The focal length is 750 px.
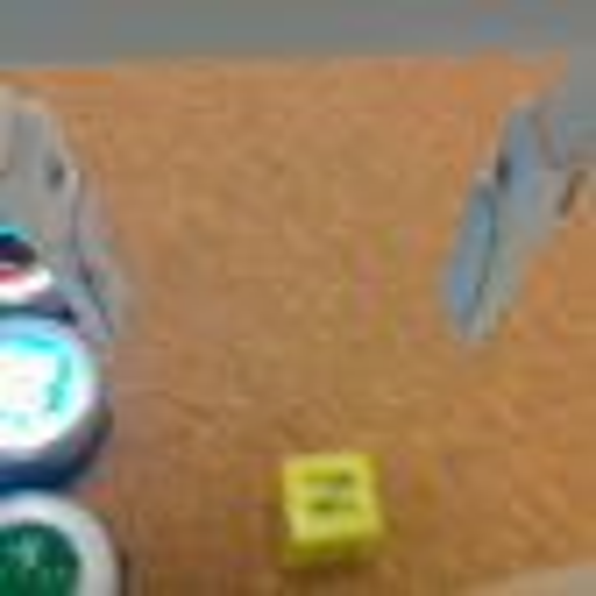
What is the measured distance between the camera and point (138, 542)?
1.002ft

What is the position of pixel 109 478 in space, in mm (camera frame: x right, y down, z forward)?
(-83, 77, 319)

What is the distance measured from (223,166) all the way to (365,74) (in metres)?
0.126

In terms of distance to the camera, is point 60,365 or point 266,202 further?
point 266,202

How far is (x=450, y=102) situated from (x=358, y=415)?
23.5 centimetres

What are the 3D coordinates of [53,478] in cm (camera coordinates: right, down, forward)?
(-10.2, 7.3, 30.5)

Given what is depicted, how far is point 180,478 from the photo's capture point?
32.3 cm

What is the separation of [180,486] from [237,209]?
16.3 centimetres

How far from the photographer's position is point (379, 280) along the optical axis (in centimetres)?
39.8

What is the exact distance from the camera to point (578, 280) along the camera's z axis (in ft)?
1.349

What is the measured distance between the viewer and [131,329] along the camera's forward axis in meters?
0.363

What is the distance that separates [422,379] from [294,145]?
0.557ft

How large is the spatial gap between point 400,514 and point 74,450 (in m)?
0.139

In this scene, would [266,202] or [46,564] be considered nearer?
[46,564]

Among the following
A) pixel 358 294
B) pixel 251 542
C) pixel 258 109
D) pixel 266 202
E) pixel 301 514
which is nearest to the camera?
pixel 301 514

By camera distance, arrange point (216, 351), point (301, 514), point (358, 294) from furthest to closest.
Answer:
point (358, 294), point (216, 351), point (301, 514)

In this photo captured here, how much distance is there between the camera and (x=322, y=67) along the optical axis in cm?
49.3

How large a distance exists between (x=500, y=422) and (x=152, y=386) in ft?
0.540

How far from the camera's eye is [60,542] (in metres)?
0.267

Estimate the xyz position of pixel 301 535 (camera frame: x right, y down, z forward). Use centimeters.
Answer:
(-0.1, 8.9, 28.1)

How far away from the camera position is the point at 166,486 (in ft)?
1.052

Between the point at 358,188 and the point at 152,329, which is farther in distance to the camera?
the point at 358,188

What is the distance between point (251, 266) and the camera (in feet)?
1.295
